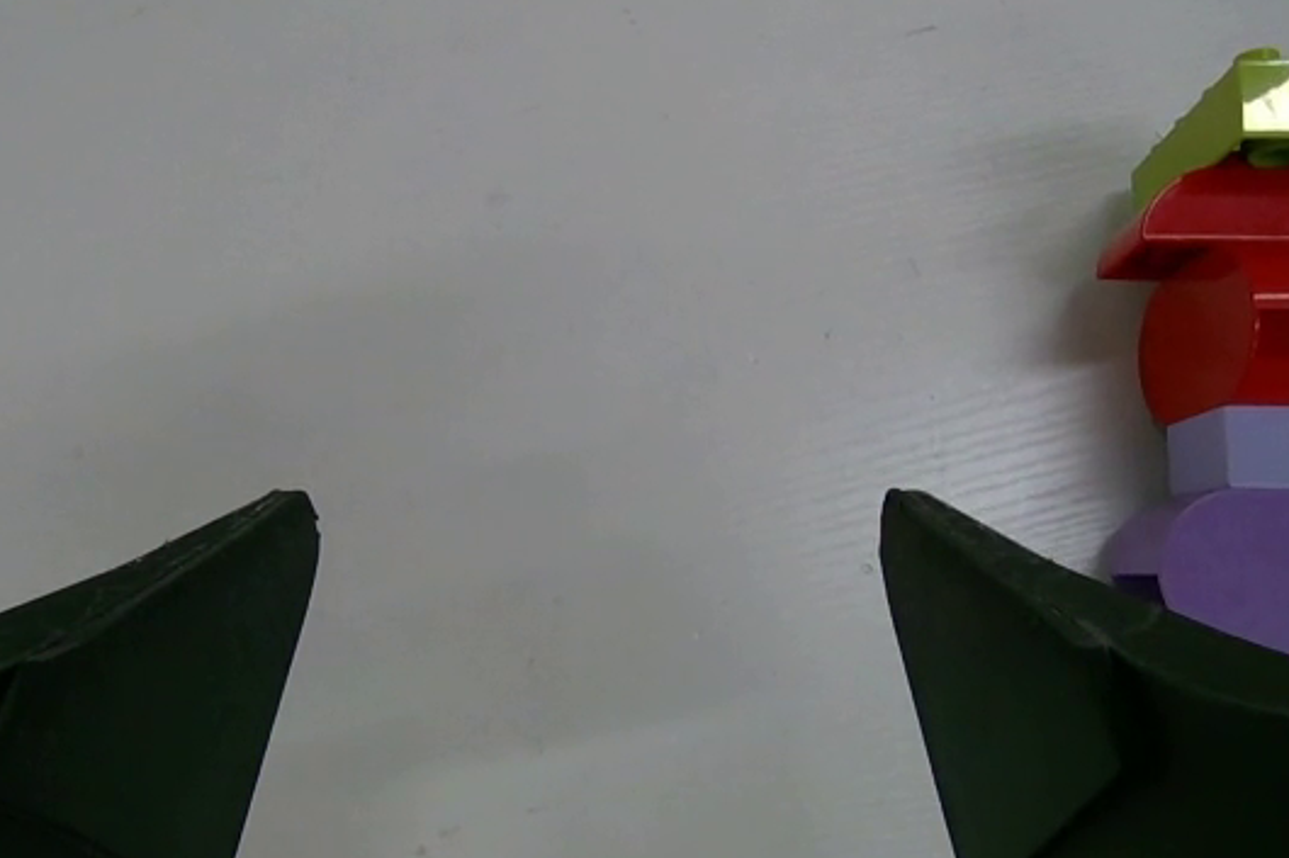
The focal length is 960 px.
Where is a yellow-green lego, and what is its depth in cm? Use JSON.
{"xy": [1287, 113], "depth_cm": 21.1}
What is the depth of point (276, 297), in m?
0.308
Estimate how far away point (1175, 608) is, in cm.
21.0
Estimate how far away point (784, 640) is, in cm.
25.2
